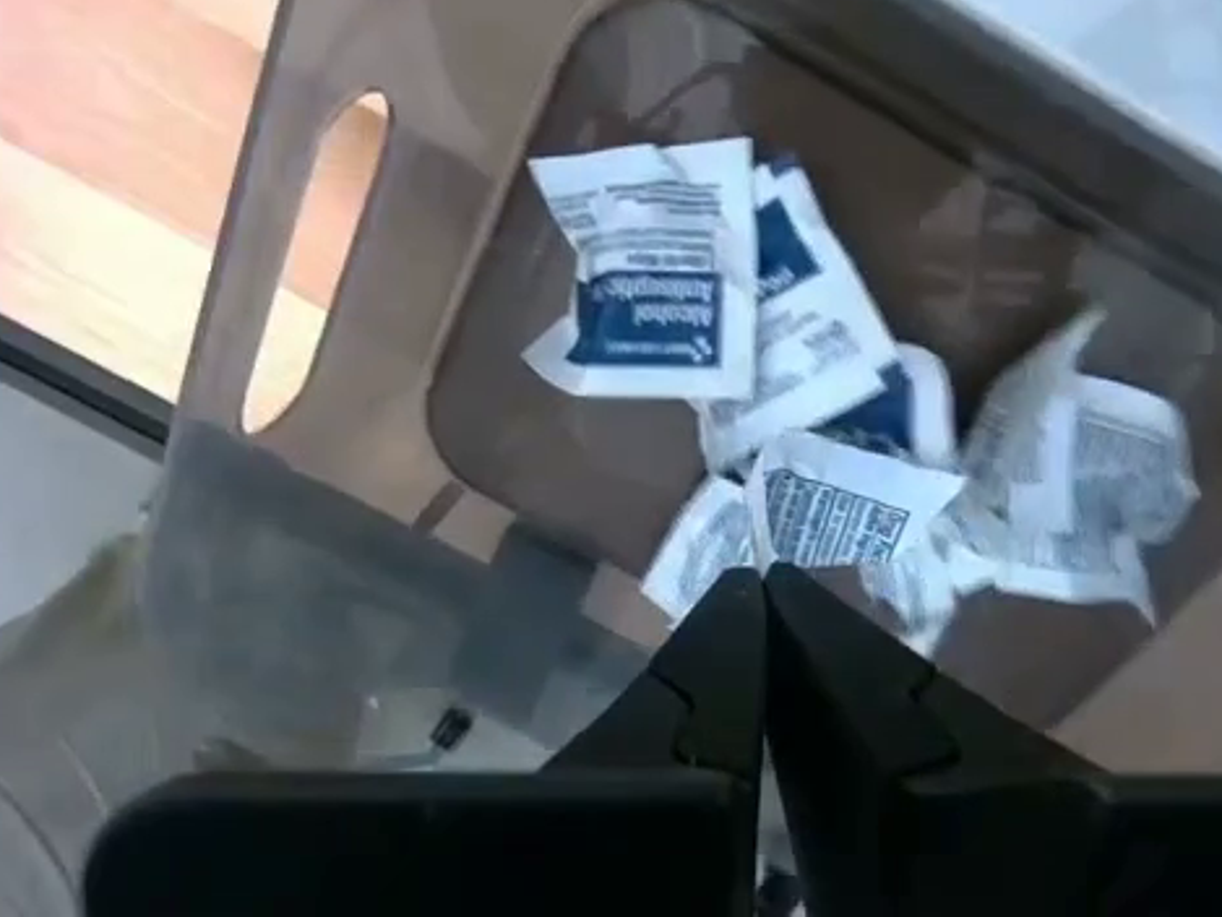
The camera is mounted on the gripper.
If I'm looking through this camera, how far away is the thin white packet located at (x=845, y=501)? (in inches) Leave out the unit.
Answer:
6.8
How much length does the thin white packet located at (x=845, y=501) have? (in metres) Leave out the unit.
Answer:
0.042
